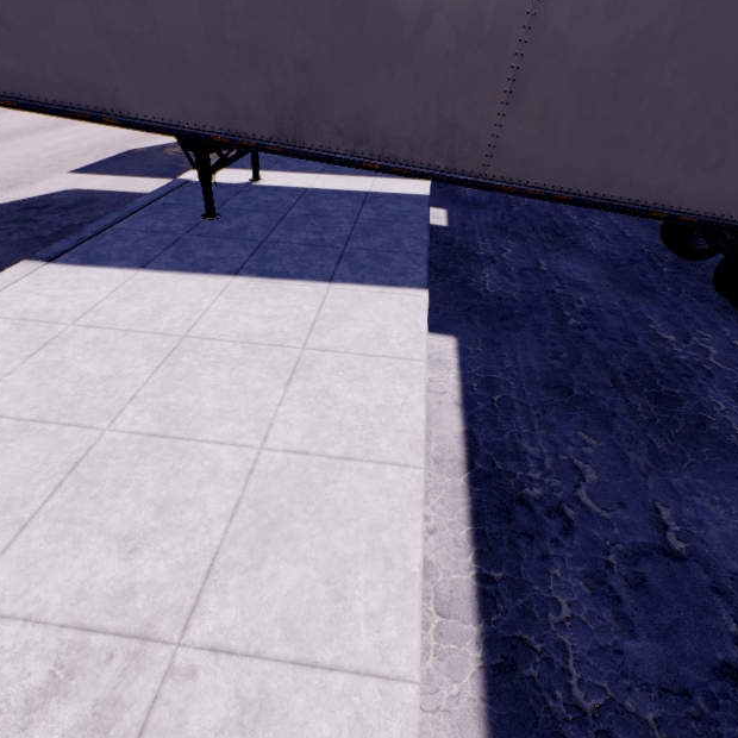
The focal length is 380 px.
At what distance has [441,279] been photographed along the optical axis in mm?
6156

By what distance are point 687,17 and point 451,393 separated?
15.8 ft

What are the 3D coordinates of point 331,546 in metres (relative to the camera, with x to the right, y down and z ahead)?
(-0.23, 1.10, 2.37)

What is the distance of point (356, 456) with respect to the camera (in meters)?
2.88

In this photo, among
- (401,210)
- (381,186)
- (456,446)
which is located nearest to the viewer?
(456,446)

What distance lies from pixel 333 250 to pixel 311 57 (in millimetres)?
2319

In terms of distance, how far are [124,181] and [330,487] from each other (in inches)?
375

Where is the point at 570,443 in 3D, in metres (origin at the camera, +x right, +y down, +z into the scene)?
(2.02, 0.74, 3.80)

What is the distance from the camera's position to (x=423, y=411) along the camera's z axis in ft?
10.7

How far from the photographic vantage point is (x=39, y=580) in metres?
2.19

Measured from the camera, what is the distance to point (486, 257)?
6953 mm

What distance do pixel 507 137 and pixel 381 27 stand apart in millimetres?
2018

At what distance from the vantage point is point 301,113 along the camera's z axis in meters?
5.16

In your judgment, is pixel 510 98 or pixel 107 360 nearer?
pixel 107 360

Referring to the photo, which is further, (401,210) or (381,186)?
(381,186)

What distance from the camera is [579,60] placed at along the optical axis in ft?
14.6

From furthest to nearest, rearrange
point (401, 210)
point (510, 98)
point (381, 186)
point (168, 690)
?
point (381, 186) > point (401, 210) > point (510, 98) > point (168, 690)

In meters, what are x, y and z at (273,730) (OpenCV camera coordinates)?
(-0.44, 1.64, 1.74)

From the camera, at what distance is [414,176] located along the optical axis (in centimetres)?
547

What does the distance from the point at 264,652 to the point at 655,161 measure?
6.73 m

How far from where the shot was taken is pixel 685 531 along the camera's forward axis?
319 cm

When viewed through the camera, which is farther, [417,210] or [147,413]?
[417,210]

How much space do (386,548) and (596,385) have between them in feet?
11.5
